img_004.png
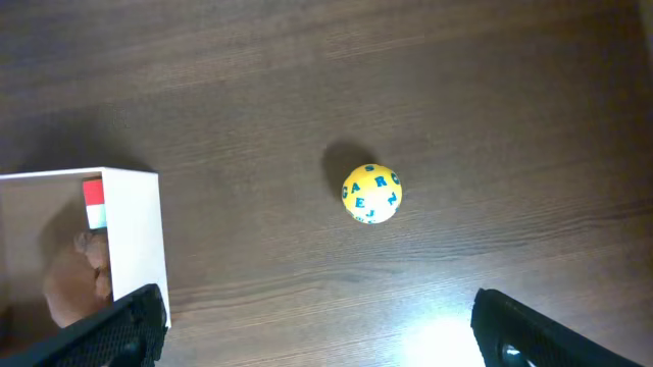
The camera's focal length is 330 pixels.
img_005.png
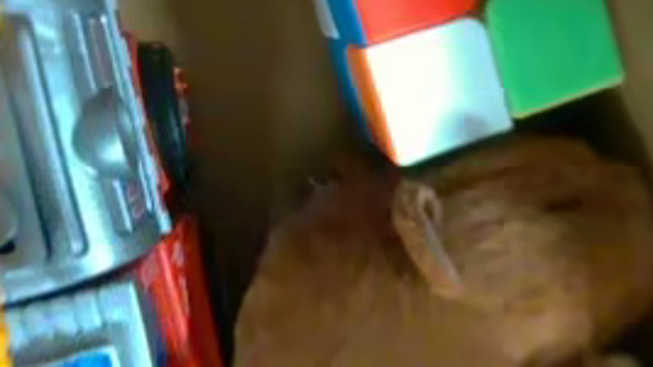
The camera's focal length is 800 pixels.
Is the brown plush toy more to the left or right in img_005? Right
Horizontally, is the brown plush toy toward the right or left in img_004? Left
